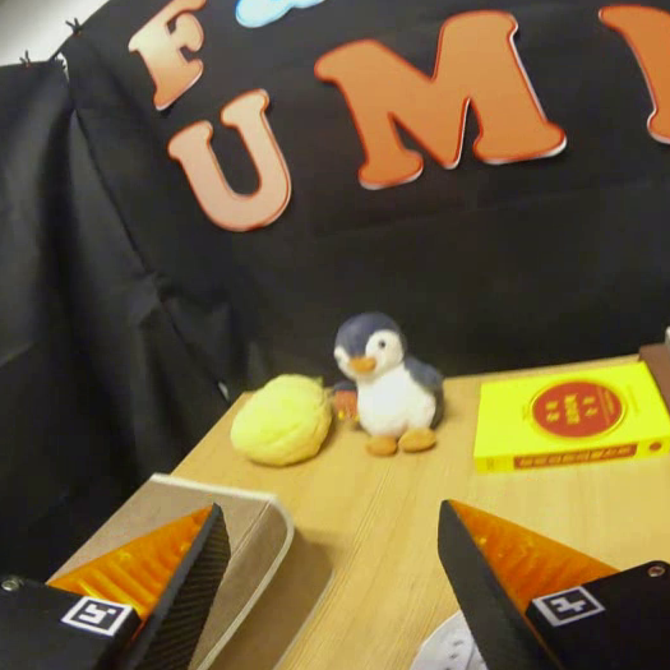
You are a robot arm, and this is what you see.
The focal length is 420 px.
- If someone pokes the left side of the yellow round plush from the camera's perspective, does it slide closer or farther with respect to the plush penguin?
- closer
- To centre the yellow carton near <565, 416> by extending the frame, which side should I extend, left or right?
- right
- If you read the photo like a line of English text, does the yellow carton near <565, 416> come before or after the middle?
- after
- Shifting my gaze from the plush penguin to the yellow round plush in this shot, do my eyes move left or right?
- left
